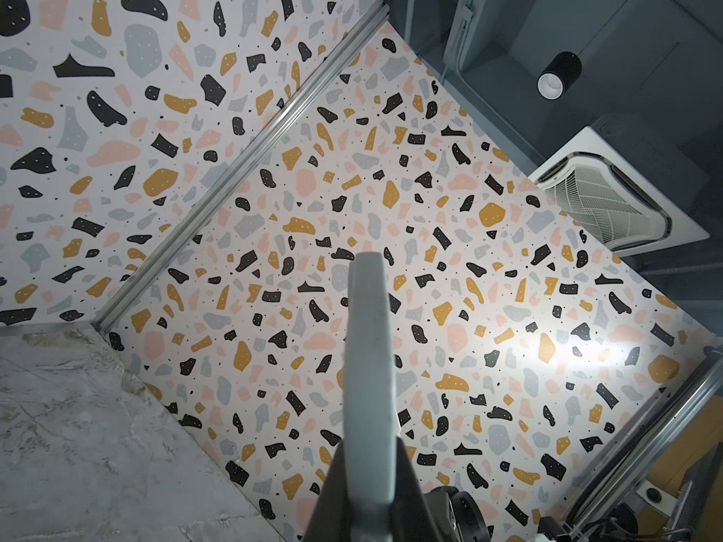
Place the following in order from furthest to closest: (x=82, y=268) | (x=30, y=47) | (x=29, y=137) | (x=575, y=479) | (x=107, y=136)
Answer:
(x=575, y=479) > (x=82, y=268) > (x=107, y=136) > (x=29, y=137) > (x=30, y=47)

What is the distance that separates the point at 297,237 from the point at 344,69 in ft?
1.28

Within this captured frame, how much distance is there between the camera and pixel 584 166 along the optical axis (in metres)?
2.07

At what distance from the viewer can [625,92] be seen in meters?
2.29

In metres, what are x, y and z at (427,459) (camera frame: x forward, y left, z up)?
(0.671, -0.150, -0.403)

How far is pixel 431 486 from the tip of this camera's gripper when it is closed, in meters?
0.72

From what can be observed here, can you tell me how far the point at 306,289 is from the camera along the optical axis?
2.373ft

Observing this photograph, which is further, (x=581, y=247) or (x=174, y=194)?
(x=581, y=247)

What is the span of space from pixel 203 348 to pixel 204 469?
0.780 feet

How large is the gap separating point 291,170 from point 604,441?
92.2cm

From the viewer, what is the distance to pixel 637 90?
2.22 meters

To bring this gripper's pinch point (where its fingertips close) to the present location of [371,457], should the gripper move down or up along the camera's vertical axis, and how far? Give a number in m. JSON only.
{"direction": "up", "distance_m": 0.018}

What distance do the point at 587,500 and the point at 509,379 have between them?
266mm

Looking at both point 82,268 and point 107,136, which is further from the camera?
point 82,268

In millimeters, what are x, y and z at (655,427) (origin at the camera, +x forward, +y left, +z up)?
(611, -618, -306)

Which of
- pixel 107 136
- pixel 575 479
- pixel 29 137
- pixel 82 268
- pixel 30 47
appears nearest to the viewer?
pixel 30 47

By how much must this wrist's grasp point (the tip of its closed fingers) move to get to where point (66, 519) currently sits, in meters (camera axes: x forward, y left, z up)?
(0.278, 0.370, -0.235)

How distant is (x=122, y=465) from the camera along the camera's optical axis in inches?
18.53

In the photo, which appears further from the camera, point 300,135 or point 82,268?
point 300,135

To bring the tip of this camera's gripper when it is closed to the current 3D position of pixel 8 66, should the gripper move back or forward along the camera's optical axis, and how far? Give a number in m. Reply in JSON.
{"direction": "forward", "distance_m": 0.250}

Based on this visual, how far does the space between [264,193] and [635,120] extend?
235.1cm

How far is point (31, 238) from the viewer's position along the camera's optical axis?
0.47 meters

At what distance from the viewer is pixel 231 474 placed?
0.67 m

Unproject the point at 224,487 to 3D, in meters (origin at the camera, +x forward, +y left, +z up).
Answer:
(0.582, 0.269, -0.398)

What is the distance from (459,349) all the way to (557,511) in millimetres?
384

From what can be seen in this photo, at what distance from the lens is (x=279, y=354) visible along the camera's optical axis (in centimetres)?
70.6

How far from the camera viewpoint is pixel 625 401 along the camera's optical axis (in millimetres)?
664
